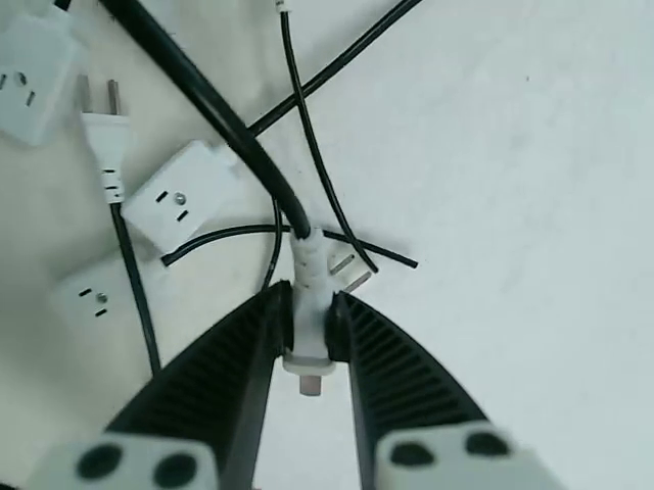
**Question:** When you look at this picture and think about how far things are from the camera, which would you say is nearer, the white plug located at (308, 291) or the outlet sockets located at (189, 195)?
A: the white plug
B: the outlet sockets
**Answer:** A: the white plug

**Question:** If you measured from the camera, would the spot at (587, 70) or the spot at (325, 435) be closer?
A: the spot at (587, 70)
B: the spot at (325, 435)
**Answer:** A: the spot at (587, 70)

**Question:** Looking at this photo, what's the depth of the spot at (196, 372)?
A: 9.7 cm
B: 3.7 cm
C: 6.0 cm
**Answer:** A: 9.7 cm

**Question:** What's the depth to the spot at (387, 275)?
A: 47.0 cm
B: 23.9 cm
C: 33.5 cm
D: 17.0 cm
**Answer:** B: 23.9 cm

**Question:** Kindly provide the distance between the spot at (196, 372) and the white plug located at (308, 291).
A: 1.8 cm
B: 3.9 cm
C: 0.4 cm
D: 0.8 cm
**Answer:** B: 3.9 cm

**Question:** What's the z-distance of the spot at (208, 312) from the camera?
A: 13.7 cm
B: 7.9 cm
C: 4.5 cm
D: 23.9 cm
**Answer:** D: 23.9 cm

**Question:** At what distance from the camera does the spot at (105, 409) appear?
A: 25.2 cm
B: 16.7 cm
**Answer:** A: 25.2 cm

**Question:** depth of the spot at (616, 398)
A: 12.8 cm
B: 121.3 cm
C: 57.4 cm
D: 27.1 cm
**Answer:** D: 27.1 cm

